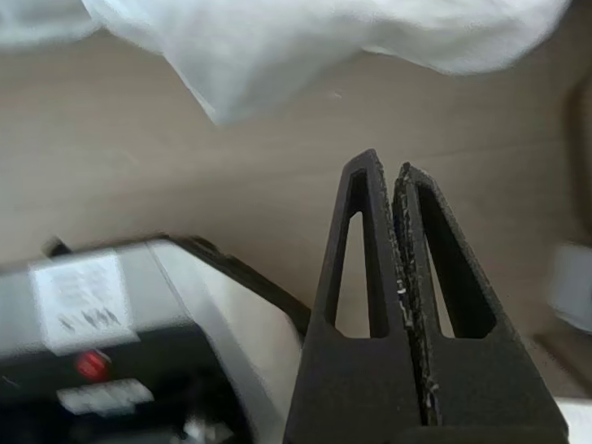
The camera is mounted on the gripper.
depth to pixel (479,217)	787 mm
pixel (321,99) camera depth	805 mm
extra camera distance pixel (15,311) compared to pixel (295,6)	301 mm
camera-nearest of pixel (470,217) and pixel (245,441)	Pixel (245,441)
